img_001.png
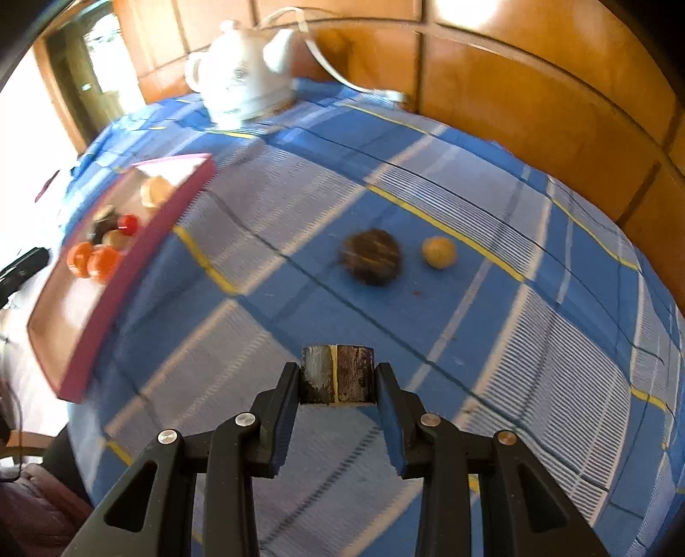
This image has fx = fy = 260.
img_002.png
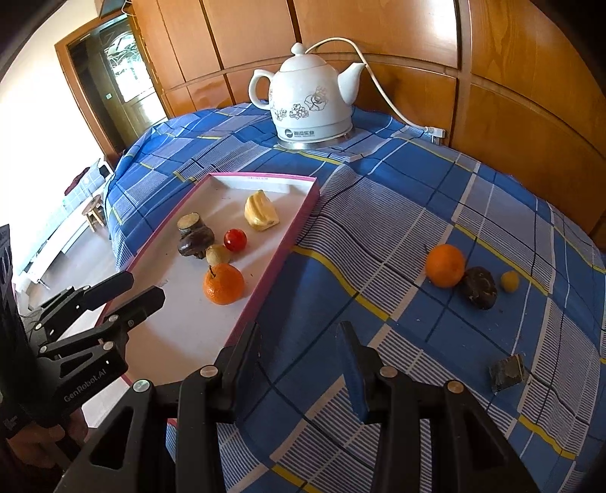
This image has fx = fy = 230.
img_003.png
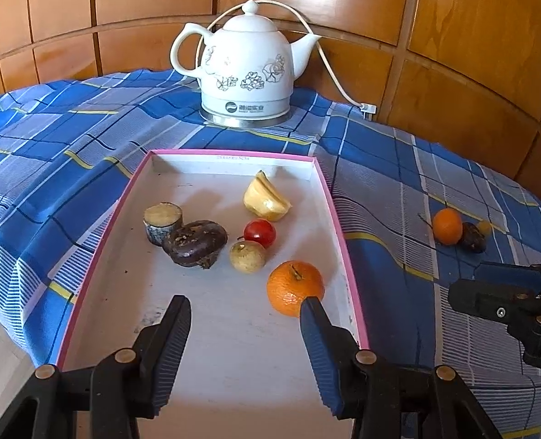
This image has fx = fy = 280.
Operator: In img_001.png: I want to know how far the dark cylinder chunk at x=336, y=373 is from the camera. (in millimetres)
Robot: 106 mm
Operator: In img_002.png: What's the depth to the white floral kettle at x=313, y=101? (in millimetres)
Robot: 307 mm
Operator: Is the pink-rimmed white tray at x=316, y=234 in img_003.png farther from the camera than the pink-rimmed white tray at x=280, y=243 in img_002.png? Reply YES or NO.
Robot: YES
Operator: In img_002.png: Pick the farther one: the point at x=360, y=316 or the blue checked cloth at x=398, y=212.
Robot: the blue checked cloth at x=398, y=212
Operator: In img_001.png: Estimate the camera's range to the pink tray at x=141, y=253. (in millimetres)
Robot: 194 mm
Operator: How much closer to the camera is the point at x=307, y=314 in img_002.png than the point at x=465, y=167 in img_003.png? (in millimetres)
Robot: 257 mm
